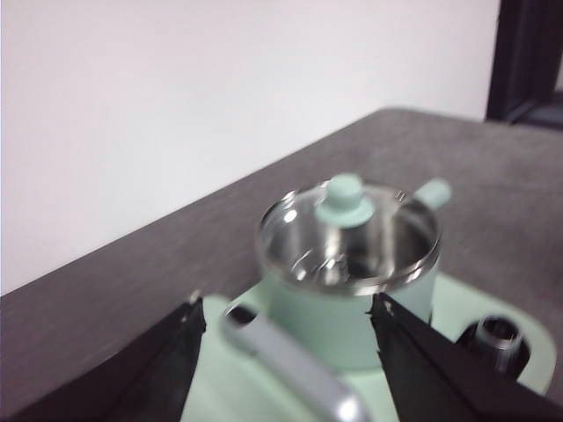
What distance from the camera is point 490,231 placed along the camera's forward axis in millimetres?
562

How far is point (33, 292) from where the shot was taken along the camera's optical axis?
0.561 m

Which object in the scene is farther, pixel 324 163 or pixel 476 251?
pixel 324 163

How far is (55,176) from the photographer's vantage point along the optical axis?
56.2cm

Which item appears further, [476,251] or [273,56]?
[273,56]

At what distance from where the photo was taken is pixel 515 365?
31.8 cm

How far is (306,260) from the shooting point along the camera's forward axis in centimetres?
41.1

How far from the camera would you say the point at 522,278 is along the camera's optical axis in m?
0.480

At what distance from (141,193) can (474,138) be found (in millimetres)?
661

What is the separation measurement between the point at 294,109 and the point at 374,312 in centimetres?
76.0

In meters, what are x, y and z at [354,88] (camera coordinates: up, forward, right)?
(0.293, 0.949, 0.156)

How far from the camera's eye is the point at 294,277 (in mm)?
312

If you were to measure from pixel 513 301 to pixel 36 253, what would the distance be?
24.73 inches

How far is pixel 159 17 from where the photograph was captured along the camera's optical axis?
23.28 inches

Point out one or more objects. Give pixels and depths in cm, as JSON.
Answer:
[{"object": "steamer", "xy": [352, 308], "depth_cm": 29.5}]

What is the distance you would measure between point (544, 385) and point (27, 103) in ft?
2.064

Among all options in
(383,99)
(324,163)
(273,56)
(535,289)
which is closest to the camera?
(535,289)

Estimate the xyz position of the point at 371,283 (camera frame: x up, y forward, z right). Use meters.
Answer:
(-0.053, 0.292, 0.061)
